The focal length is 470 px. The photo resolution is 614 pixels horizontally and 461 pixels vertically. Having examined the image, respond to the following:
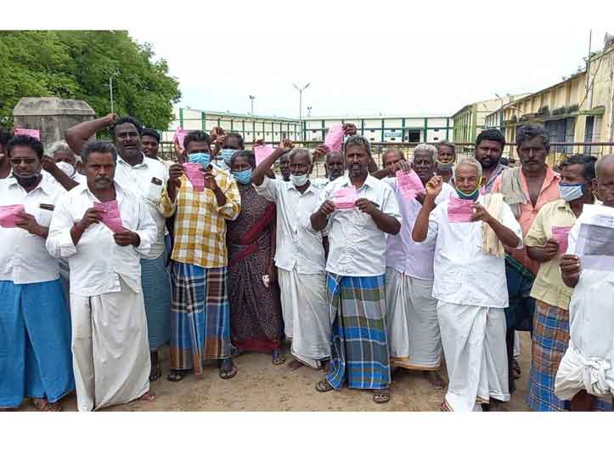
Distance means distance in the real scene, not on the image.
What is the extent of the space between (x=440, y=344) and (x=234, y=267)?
6.77 ft

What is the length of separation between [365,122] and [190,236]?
167ft

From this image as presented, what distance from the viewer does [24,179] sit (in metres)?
3.61

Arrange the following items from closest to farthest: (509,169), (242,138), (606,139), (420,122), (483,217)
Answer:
(483,217) → (509,169) → (242,138) → (606,139) → (420,122)

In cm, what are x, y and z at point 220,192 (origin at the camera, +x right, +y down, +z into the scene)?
(-75, -33, 409)

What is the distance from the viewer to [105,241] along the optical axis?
3.53 metres

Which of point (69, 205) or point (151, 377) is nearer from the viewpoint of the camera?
point (69, 205)

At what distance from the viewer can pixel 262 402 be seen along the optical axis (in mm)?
4014

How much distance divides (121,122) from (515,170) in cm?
335

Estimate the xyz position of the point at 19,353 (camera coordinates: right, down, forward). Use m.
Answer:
(-2.29, 0.98, 3.78)

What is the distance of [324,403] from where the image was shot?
155 inches

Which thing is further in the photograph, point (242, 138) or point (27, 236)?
point (242, 138)

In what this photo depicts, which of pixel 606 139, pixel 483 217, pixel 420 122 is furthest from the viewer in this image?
pixel 420 122

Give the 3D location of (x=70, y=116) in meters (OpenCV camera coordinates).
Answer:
(-3.89, -1.87, 7.82)

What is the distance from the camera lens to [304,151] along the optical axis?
4.17 metres

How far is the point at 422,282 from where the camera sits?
13.3 ft

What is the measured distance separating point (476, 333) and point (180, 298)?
8.33 feet

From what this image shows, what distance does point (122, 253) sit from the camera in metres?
3.63

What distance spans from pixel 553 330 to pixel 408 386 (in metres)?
1.49

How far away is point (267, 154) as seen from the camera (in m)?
4.33

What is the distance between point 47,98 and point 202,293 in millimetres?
5766

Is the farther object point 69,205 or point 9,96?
point 9,96

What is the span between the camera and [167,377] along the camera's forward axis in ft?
14.5
